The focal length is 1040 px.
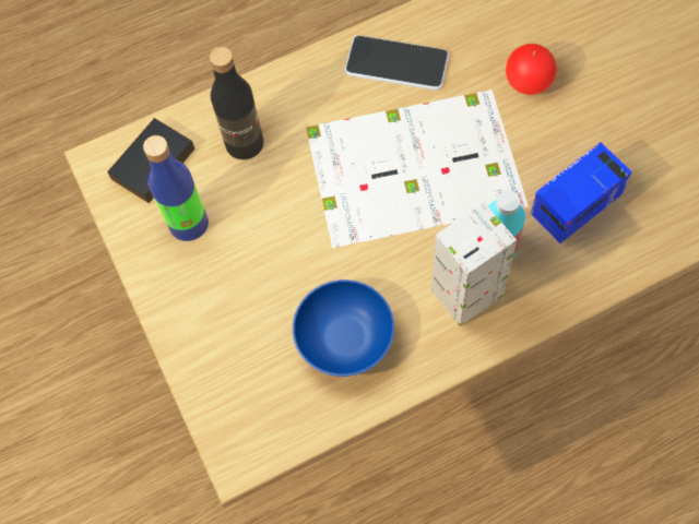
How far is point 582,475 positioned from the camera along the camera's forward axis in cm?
209.5

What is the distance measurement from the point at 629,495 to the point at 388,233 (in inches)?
35.35

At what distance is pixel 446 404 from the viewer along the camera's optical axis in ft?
7.107

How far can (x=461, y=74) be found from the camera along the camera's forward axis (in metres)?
1.639

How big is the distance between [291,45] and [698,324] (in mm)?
1156

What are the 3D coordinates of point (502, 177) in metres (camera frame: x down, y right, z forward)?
(-0.128, 0.231, 1.564)

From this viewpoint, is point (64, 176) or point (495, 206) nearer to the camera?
point (495, 206)

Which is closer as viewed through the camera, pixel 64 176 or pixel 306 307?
pixel 306 307

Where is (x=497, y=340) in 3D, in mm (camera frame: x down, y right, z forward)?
(110, 209, 1463)

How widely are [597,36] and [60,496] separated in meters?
1.374

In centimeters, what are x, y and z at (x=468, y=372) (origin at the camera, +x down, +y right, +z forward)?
(15.4, 16.5, 144.6)

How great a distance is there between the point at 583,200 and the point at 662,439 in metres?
0.853

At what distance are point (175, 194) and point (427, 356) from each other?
0.413 meters

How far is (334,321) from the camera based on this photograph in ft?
4.857

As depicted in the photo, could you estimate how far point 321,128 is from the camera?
5.286 ft

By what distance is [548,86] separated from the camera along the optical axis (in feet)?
5.204

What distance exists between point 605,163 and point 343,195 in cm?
38.7

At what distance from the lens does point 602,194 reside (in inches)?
57.64

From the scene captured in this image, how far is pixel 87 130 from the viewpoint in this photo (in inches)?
97.15

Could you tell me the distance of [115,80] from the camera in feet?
8.268
